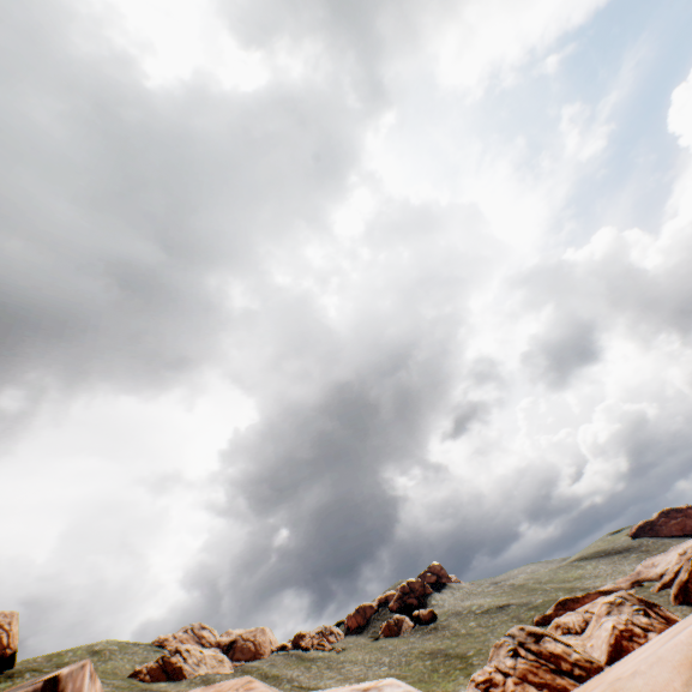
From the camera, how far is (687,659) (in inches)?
102

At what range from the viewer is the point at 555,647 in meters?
44.4

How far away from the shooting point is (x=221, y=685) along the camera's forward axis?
838 inches

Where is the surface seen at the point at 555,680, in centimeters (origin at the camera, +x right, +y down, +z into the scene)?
(2307, 3658, 4066)

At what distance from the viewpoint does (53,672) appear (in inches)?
393

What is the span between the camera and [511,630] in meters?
49.2

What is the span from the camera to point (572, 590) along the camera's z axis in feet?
248

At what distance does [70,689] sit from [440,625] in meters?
89.9

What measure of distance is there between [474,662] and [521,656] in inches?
748

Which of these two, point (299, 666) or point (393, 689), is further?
point (299, 666)

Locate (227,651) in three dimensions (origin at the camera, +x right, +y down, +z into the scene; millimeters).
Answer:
(-24036, 63338, 80056)

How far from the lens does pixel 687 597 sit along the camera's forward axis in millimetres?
54788

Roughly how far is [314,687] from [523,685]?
35193 millimetres

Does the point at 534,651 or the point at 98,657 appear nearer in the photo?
the point at 534,651

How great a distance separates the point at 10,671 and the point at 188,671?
3271cm

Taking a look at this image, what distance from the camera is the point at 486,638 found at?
2595 inches

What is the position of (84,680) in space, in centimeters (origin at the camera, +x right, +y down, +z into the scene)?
(-621, 804, 945)

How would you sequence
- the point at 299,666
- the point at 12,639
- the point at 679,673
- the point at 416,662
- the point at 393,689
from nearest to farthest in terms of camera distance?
the point at 679,673
the point at 393,689
the point at 416,662
the point at 299,666
the point at 12,639

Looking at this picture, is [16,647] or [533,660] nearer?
[533,660]

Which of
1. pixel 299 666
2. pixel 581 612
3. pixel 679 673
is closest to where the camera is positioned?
pixel 679 673

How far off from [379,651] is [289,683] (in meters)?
19.1

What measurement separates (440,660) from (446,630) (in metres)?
14.3

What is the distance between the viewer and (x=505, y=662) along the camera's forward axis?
43.7 metres
